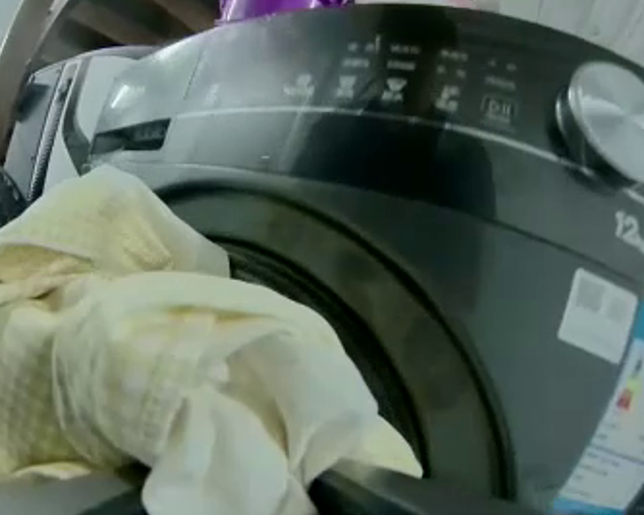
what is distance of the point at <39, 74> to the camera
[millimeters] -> approx. 527 mm
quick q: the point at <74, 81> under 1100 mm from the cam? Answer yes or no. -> yes
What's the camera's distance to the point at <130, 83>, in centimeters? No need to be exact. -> approx. 27 cm
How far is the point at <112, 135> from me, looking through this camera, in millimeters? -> approx. 272 mm
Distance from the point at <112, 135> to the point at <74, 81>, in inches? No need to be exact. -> approx. 19 in
